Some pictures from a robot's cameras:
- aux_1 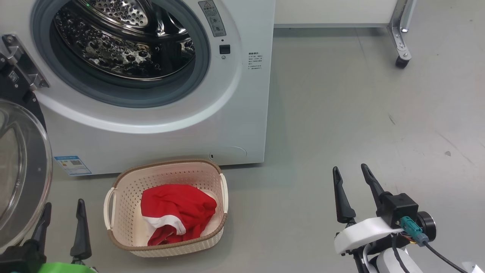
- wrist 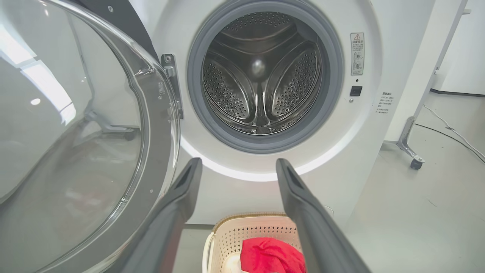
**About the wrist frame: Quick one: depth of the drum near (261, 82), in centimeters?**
42.9 cm

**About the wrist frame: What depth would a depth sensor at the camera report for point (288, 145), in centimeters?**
44.9 cm

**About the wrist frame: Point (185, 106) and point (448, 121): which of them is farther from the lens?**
Point (448, 121)

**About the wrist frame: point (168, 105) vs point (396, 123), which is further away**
Point (396, 123)

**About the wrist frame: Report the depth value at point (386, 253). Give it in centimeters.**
53.6 cm

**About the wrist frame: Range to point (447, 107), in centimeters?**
187.3 cm

